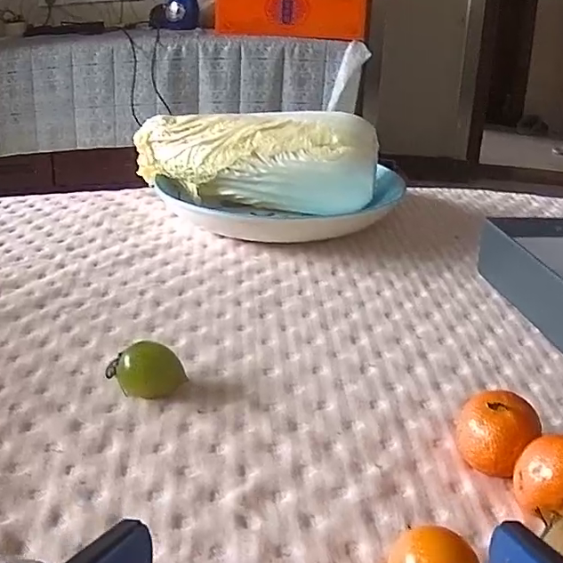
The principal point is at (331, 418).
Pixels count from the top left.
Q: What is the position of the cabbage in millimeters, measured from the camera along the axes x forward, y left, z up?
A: (479, 19, 160)
